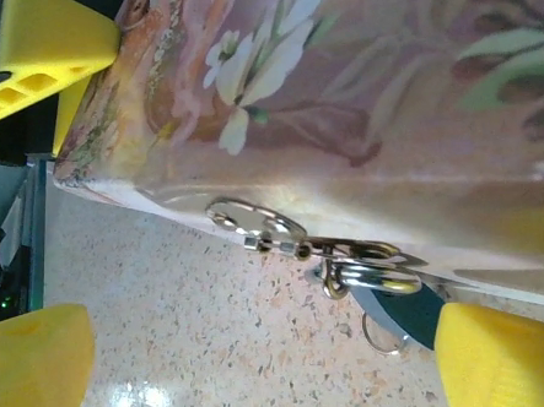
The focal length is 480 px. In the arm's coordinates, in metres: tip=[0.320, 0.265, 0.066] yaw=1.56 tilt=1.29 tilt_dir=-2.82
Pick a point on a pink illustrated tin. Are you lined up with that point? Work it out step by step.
Pink illustrated tin: at (402, 11)
Where the gripper would land if lowered straight down: (435, 376)
Error right in the picture ~ 0.057 m (measured parallel to the ground, though from here the point appears left of the landing spot)
Error up in the picture ~ 0.017 m
Picture right, in the arm's axes = (cos(yaw), sin(yaw)) = (cos(1.56), sin(1.56)) = (0.011, 1.000)
Picture up, in the arm's axes = (-sin(yaw), cos(yaw)) = (-1.000, 0.011)
Move = error right * picture right + error up * picture up = 0.057 * (0.011, 1.000) + 0.017 * (-1.000, 0.011) = (-0.016, 0.057) m
Goal = tip + move = (0.320, 0.265) + (-0.016, 0.057) = (0.304, 0.322) m
Distance to move = sqrt((-0.016)**2 + 0.057**2) = 0.059 m
Lined up (within 0.02 m)? 0.059 >= 0.02, so no
